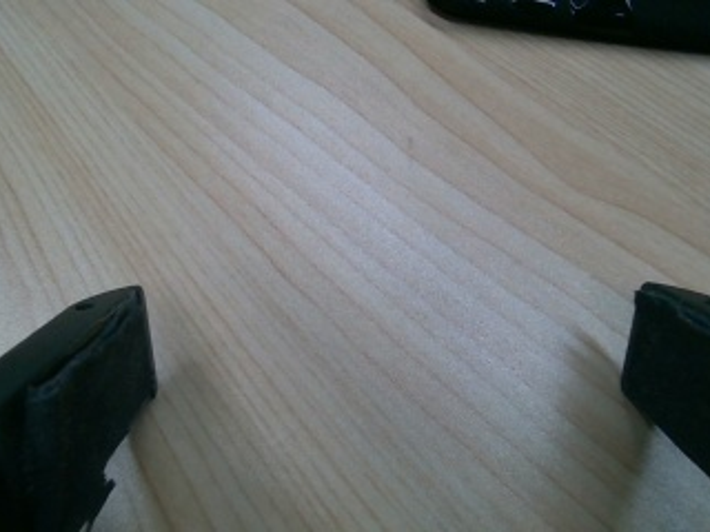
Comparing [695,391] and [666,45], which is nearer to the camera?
[695,391]

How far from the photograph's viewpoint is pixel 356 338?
101mm

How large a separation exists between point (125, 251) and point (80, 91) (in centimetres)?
5.5

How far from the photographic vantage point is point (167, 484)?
8.8 cm

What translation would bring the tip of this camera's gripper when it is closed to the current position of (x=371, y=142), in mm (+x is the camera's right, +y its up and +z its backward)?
(-2, 38, -12)

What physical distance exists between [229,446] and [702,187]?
12.7 cm

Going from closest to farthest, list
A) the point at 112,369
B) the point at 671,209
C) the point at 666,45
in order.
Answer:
the point at 112,369
the point at 671,209
the point at 666,45

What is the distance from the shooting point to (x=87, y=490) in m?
0.064

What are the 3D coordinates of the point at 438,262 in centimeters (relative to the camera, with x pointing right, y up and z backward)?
(1.9, 0.1, -11.0)

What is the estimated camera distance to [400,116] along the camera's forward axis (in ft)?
0.424

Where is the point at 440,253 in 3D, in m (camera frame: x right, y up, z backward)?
(0.019, 0.003, -0.111)

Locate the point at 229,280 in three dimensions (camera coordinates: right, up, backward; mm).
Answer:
(-28, -3, -106)

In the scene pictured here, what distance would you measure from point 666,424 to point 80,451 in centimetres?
8.6

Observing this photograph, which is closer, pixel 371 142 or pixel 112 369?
pixel 112 369

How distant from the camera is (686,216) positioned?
117 millimetres

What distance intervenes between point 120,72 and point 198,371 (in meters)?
0.091

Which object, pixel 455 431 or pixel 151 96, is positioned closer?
pixel 455 431

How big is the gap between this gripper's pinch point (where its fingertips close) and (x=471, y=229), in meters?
0.026

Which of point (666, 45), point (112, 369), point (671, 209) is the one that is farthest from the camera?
point (666, 45)

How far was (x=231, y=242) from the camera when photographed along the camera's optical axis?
110mm

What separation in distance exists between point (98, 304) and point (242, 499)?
0.043m

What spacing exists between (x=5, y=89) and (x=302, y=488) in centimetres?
13.2

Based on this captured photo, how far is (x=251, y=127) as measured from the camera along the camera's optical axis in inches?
4.95

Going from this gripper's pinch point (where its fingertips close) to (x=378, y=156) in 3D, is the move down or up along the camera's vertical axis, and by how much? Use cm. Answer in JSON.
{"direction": "up", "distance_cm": 3.4}

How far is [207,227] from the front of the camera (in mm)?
112

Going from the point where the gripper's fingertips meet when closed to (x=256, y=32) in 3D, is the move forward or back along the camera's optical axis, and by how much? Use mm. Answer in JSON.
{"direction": "forward", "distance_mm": 30}

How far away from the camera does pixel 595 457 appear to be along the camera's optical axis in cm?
9.2
